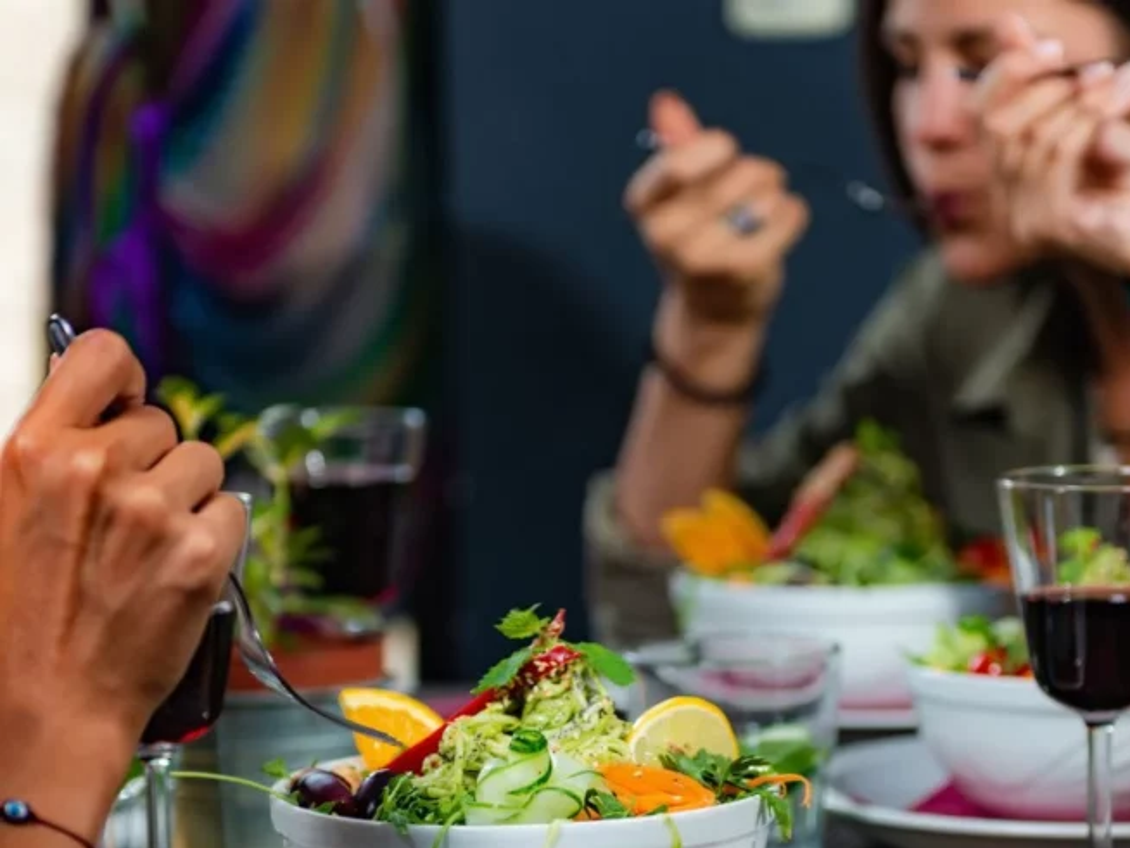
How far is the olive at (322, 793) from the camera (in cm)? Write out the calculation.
Opposite edges: (290, 783), (354, 796)
Actual size ≈ 2.0 cm
Apparent size = √((354 - 290)² + (796 - 783)²) = 65 px
Focal length ≈ 3600 px
Distance from the camera = focal length × actual size / apparent size = 3600 × 2.0 / 65 = 110.8 cm
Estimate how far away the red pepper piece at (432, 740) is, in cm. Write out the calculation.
Opposite edges: (393, 774), (496, 691)
Actual size ≈ 4.1 cm
Apparent size = √((496 - 393)² + (774 - 691)²) = 132 px
Distance from the camera = focal length × actual size / apparent size = 3600 × 4.1 / 132 = 111.8 cm
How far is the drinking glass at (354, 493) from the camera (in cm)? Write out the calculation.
Opposite edges: (344, 406), (344, 598)
Actual size ≈ 7.9 cm
Apparent size = 598 - 406 = 192 px
Distance from the camera = focal length × actual size / apparent size = 3600 × 7.9 / 192 = 148.1 cm
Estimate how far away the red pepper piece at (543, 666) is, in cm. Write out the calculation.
Opposite edges: (506, 686), (576, 650)
Actual size ≈ 2.5 cm
Apparent size = √((576 - 506)² + (686 - 650)²) = 79 px
Distance from the camera = focal length × actual size / apparent size = 3600 × 2.5 / 79 = 113.9 cm
